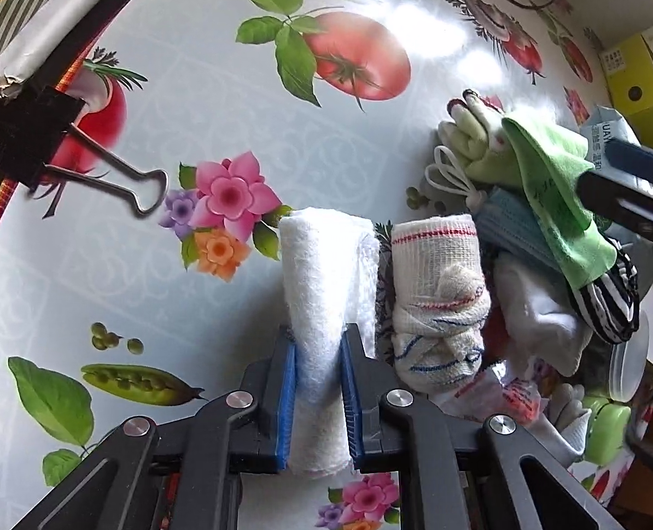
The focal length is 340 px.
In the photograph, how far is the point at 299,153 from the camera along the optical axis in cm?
15.4

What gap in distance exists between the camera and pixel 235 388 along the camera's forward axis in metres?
0.14

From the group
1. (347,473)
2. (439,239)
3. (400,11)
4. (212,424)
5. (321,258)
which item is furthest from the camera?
(400,11)

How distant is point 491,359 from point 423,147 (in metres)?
0.13

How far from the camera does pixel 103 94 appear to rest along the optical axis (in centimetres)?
12.3

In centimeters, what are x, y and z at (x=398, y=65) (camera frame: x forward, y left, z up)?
(17.6, -4.5, 12.1)

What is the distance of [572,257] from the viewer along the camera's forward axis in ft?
0.47

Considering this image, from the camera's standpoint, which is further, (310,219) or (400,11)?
(400,11)

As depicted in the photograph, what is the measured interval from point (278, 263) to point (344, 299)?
0.04 meters

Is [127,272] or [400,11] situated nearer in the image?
[127,272]

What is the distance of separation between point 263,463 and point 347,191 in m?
0.13

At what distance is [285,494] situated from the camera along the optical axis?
0.14 meters

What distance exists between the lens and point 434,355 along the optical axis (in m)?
0.14

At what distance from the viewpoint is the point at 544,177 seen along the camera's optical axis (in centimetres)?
13.8

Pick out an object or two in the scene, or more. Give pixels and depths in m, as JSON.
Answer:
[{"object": "white towel", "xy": [322, 276], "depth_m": 0.109}]

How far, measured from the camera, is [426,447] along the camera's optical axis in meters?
0.06

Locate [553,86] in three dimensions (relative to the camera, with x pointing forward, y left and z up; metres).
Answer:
(0.237, -0.224, 0.169)
